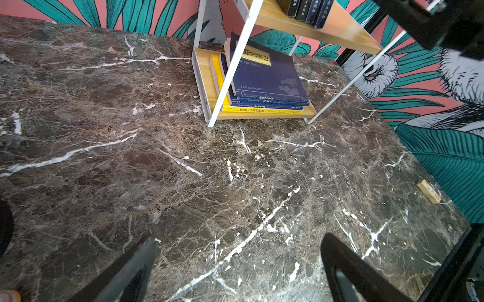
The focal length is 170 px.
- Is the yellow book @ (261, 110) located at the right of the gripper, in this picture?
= Yes
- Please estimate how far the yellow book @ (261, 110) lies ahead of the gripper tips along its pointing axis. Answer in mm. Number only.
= 301
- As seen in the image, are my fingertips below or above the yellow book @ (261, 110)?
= Below
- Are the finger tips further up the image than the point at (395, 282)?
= Yes
